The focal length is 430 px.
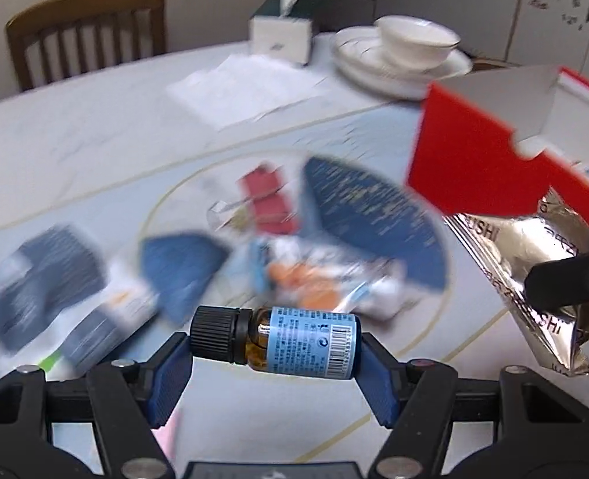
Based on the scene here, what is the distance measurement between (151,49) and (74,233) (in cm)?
102.0

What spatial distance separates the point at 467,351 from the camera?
273 millimetres

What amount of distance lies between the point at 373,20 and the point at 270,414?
9.328ft

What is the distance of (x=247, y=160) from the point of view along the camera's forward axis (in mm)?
418

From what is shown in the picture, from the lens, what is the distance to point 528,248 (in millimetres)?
165

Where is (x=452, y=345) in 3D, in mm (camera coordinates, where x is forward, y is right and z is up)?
(278, 108, -72)

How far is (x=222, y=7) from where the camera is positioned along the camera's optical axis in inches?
48.59

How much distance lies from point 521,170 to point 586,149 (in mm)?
279

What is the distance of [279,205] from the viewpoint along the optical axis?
1.048ft

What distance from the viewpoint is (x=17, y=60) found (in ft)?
3.036

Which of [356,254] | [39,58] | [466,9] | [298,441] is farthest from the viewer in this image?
[466,9]

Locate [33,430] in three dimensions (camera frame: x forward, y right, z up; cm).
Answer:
(6.2, -4.6, -3.5)

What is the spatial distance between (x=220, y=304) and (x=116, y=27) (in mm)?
1082

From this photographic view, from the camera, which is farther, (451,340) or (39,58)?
(39,58)

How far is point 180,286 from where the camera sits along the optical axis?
299 mm

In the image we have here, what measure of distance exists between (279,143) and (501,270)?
0.316 m

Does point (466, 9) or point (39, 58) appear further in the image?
point (466, 9)

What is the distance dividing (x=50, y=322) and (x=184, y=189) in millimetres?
189

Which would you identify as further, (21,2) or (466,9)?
(466,9)

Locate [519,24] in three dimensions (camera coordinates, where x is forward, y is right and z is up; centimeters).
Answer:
(174.5, 112.0, 105.1)

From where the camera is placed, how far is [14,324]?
0.201 metres

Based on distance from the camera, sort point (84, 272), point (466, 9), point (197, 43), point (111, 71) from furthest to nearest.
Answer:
point (466, 9), point (197, 43), point (111, 71), point (84, 272)

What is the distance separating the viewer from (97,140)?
431 mm
